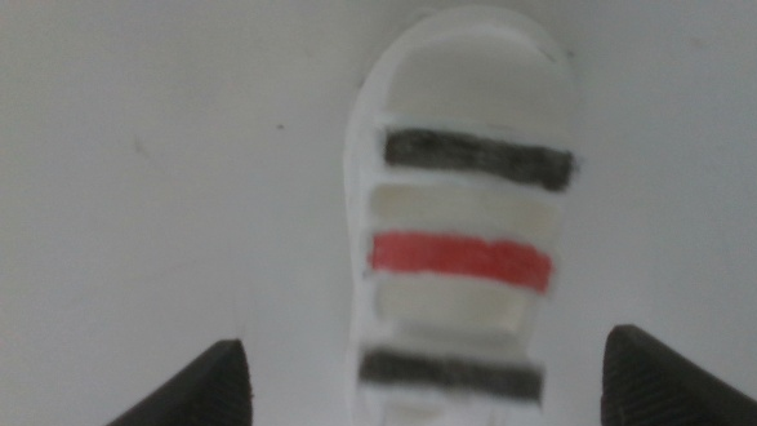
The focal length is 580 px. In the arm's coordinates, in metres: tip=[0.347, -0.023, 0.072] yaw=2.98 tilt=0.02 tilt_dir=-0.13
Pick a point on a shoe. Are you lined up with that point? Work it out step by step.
Shoe: at (459, 245)
Spot straight below the gripper: (436, 355)
Offset right in the picture ~ 0.006 m
Offset up in the picture ~ 0.023 m
Picture right, in the arm's axes = (cos(yaw), sin(yaw)) = (cos(2.98), sin(2.98)) = (-0.987, 0.161)
Picture up, in the arm's axes = (-sin(yaw), cos(yaw)) = (-0.161, -0.987)
Move = offset right * picture right + offset up * picture up = 0.006 * (-0.987, 0.161) + 0.023 * (-0.161, -0.987) = (-0.010, -0.022) m
New position = tip + move = (0.347, -0.023) + (-0.010, -0.022) = (0.337, -0.045) m
Distance to move = sqrt((-0.010)**2 + (-0.022)**2) = 0.024 m
Lined up (within 0.02 m)? 0.024 >= 0.02, so no
